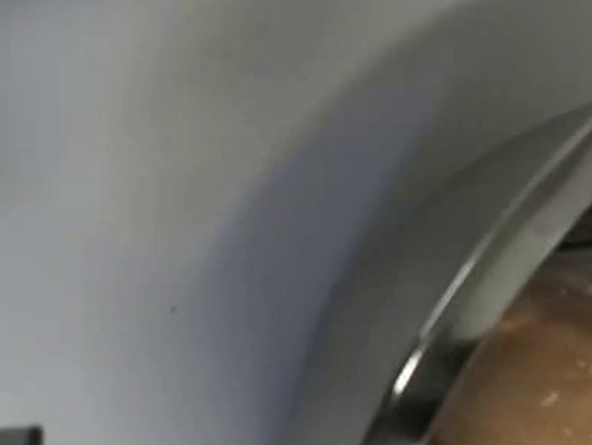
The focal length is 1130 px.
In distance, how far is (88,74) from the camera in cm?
24.8

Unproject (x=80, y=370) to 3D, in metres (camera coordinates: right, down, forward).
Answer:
(-0.052, 0.035, 0.266)

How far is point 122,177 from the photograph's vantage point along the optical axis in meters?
0.260

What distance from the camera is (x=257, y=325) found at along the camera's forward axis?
0.293 metres

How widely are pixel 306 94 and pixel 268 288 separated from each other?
0.050 m

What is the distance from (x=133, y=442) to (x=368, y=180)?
9.1 cm

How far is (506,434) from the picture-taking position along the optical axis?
0.805ft

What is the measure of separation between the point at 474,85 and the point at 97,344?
123mm

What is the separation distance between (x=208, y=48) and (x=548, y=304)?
95mm

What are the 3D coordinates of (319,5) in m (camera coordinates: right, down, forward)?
(0.004, -0.051, 0.280)

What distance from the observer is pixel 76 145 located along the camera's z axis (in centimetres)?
25.1

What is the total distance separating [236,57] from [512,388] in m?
0.098

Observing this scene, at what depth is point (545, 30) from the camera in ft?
1.064

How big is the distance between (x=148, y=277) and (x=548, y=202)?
111 millimetres

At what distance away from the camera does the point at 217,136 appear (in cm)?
27.2

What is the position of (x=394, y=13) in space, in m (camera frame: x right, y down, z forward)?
(0.023, -0.051, 0.294)

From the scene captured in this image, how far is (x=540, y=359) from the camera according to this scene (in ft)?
0.806

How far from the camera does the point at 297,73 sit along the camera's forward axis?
11.06 inches
